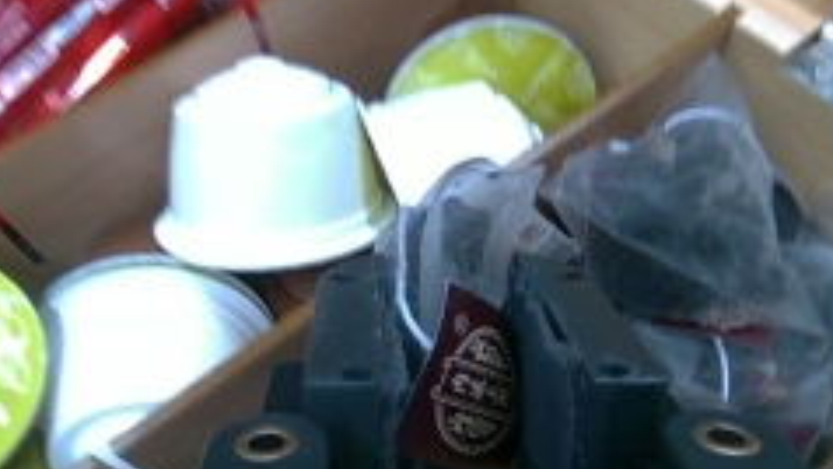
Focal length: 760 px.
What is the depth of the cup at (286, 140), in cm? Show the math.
Real size ≈ 4.2 cm
Opposite edges: (267, 268), (297, 68)
Size in the image = sqrt((297 - 267)^2 + (268 - 68)^2) = 202 px
Distance from the camera = focal length * real size / size in the image = 760 * 4.2 / 202 = 15.8 cm
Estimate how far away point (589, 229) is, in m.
0.127
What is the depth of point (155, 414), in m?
0.121
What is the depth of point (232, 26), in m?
0.163
